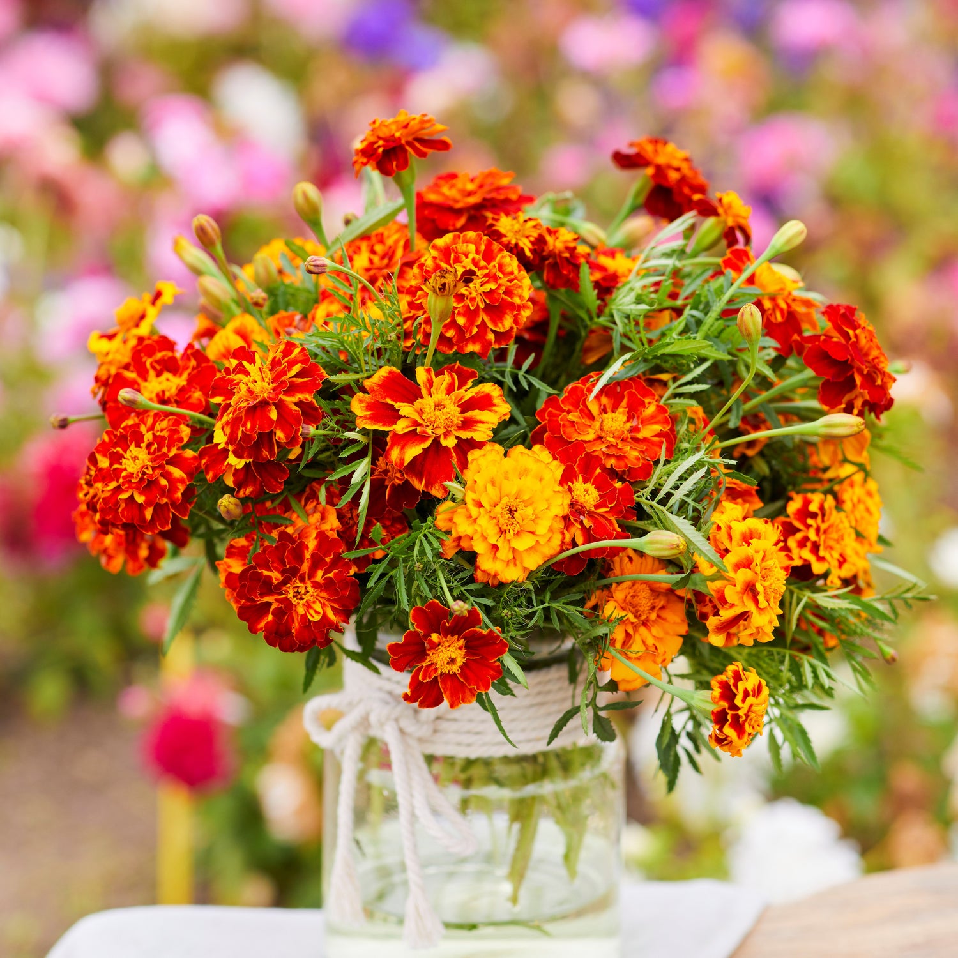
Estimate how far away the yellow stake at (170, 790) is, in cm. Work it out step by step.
Opposite edges: (179, 634), (177, 904)
Real size ≈ 21.5 cm
Apparent size = sqrt((179 - 177)^2 + (904 - 634)^2) = 270 px
Focal length ≈ 2470 px
Distance from the camera = focal length * real size / apparent size = 2470 * 21.5 / 270 = 196.7 cm
